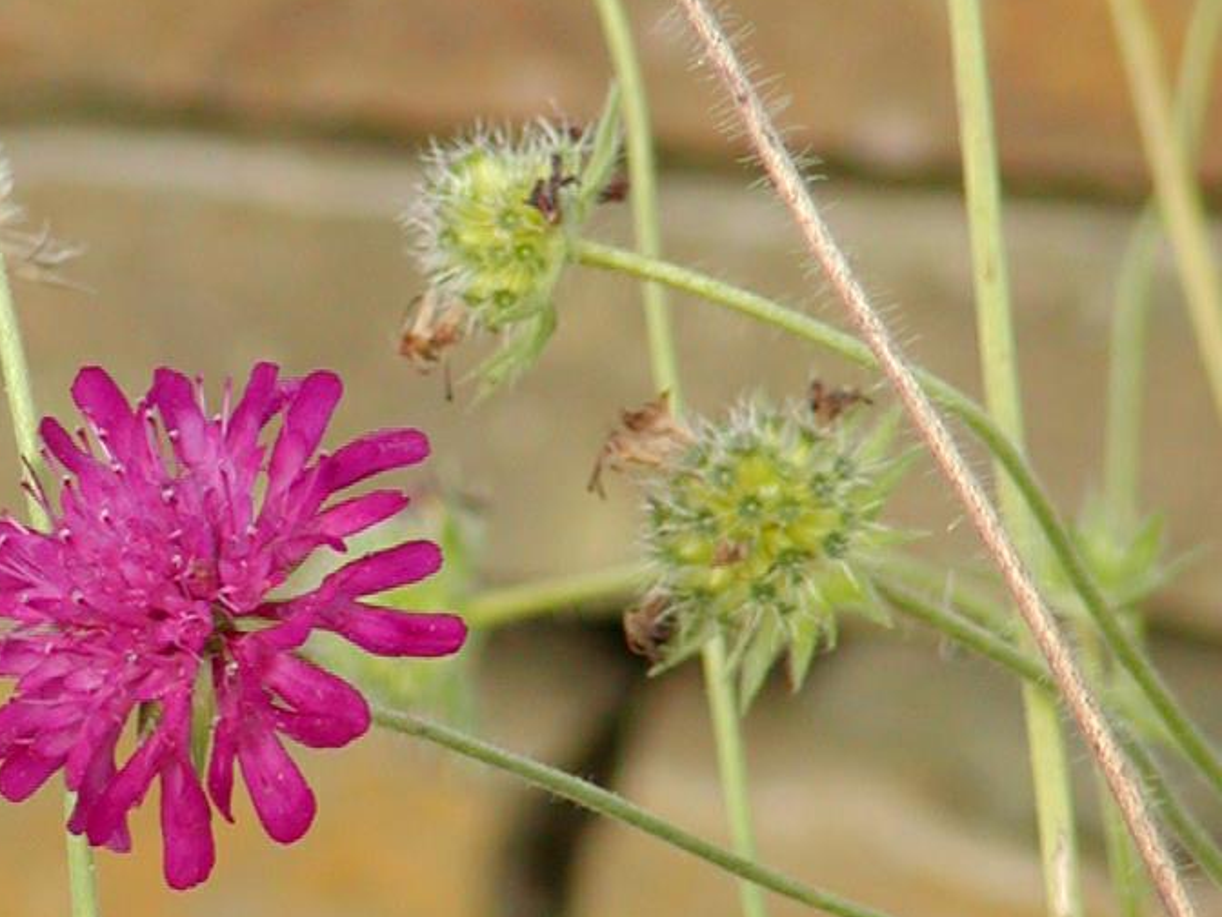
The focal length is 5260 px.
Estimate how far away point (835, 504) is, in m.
0.366
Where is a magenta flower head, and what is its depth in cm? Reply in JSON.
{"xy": [190, 606], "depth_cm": 35.6}
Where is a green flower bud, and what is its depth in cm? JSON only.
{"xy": [764, 534], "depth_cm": 36.4}
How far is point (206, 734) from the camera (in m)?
0.360
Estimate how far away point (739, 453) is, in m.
0.366
